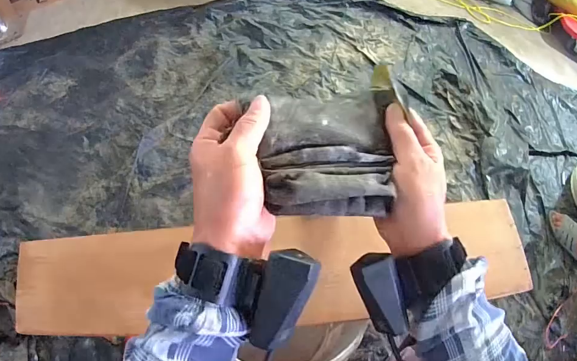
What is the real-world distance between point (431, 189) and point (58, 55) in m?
1.663

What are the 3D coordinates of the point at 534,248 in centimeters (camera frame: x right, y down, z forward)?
(84.1, 19.0, 105.2)

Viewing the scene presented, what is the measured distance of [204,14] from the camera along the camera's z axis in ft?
5.008

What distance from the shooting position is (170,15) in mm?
1547

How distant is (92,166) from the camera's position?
1.067m

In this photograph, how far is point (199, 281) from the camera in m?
0.236

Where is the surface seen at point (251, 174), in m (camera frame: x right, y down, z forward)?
(-0.026, -0.005, 0.261)

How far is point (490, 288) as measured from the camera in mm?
556

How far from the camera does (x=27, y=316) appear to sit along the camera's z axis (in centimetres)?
46.5

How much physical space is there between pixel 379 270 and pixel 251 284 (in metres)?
0.102

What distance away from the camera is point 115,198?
1.012 metres

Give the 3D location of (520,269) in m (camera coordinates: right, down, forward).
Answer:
(0.438, 0.145, 0.586)

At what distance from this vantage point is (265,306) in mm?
240

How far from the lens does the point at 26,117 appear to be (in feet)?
3.887

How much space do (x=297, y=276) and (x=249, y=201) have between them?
0.199 ft
